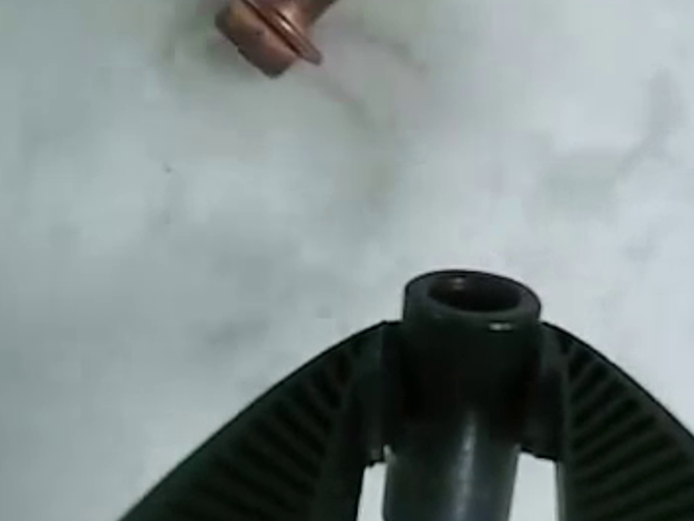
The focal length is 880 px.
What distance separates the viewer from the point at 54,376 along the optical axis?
172 mm

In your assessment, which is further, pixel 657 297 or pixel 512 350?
pixel 657 297

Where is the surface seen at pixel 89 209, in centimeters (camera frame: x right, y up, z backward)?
(-4.5, 0.9, -16.5)

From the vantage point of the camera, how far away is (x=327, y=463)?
0.343 feet

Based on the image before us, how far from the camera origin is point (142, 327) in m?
0.17

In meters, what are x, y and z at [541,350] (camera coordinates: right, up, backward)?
(0.027, -0.013, -0.124)

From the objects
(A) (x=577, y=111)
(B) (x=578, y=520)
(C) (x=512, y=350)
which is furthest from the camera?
(A) (x=577, y=111)

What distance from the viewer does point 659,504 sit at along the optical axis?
92 millimetres

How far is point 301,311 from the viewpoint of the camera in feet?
0.54

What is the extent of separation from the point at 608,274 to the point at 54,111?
10.2 centimetres

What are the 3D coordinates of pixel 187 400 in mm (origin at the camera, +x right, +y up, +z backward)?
(-29, -26, -171)

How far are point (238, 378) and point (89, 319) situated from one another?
1.12 inches

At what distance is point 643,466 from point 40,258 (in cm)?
11.4

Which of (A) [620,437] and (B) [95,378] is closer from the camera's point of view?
(A) [620,437]

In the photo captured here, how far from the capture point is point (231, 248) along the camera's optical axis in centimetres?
16.4

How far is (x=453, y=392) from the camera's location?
120mm

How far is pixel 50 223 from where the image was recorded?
16.6cm

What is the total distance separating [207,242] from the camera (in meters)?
0.17

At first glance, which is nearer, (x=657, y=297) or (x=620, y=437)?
(x=620, y=437)

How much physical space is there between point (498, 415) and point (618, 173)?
0.190ft

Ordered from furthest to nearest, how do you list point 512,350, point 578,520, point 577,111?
1. point 577,111
2. point 512,350
3. point 578,520

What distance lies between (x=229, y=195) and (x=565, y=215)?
0.199 ft
